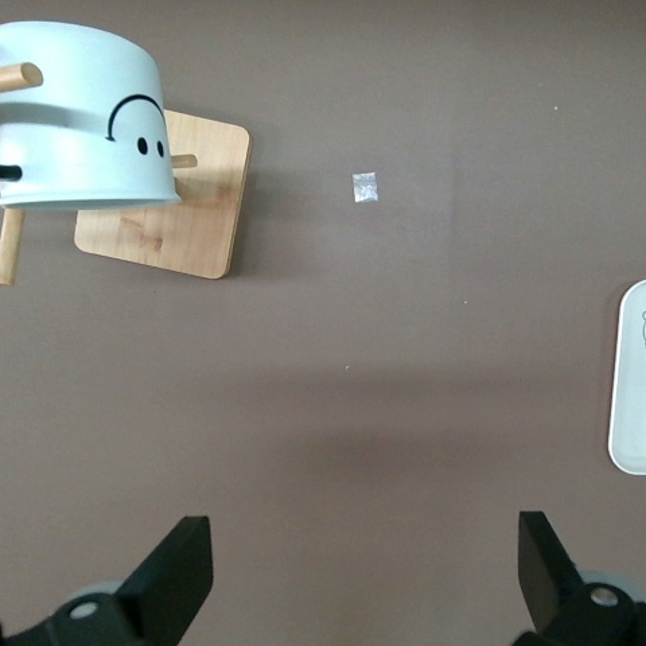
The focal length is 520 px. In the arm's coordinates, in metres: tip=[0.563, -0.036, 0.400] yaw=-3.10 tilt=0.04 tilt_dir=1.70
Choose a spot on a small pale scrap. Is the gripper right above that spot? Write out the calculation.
Small pale scrap: pixel (365, 181)
Spot straight below the gripper: (390, 337)
Offset right in the picture ≈ -0.024 m
Offset up in the picture ≈ 0.167 m
Picture right, in the arm's axes = (cos(yaw), sin(yaw)) = (cos(-3.10), sin(-3.10)) = (-0.999, -0.042)
Picture up, in the arm's axes = (-sin(yaw), cos(yaw)) = (0.042, -0.999)
Move = offset right · picture right + offset up · picture up = -0.024 · (-0.999, -0.042) + 0.167 · (0.042, -0.999) = (0.031, -0.166) m
New position = tip + move = (0.563, -0.036) + (0.031, -0.166) = (0.594, -0.202) m
Distance to move = √(0.031² + (-0.166)²) = 0.169 m
Lined up (within 0.02 m)? 0.169 ≥ 0.02, so no
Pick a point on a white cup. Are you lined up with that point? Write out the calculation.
White cup: pixel (78, 140)
Spot straight below the gripper: (390, 337)
Offset right in the picture ≈ -0.154 m
Offset up in the picture ≈ 0.148 m
Picture right, in the arm's axes = (cos(yaw), sin(yaw)) = (cos(-3.10), sin(-3.10)) = (-0.999, -0.042)
Picture up, in the arm's axes = (-sin(yaw), cos(yaw)) = (0.042, -0.999)
Move = offset right · picture right + offset up · picture up = -0.154 · (-0.999, -0.042) + 0.148 · (0.042, -0.999) = (0.160, -0.141) m
New position = tip + move = (0.563, -0.036) + (0.160, -0.141) = (0.723, -0.177) m
Distance to move = √(0.160² + (-0.141)²) = 0.213 m
Lined up (within 0.02 m)? 0.213 ≥ 0.02, so no
